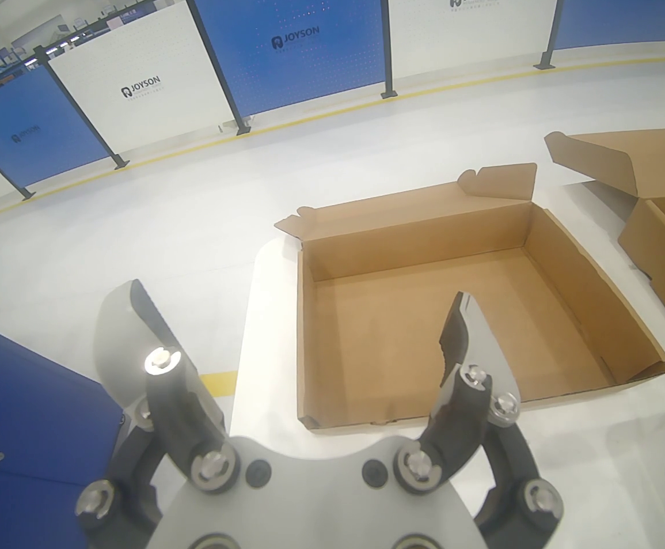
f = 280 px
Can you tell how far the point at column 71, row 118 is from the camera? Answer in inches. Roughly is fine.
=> 103 inches, roughly.
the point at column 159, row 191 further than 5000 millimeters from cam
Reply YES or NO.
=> NO
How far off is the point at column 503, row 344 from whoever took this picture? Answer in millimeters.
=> Around 309 millimeters.
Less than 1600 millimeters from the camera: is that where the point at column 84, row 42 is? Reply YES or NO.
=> NO
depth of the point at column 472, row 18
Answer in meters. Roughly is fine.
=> About 2.29 meters from the camera.
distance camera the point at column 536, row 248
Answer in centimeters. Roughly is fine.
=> About 36 centimeters.
